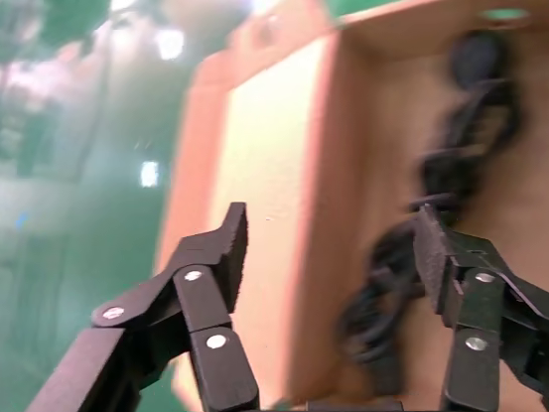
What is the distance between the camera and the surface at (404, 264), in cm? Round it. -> 24
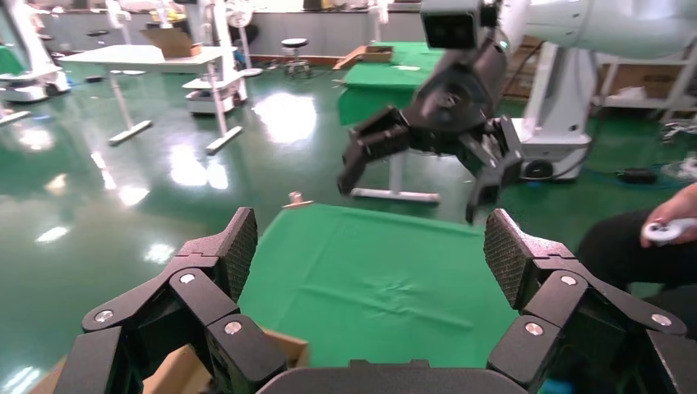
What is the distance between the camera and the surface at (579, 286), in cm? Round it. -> 10
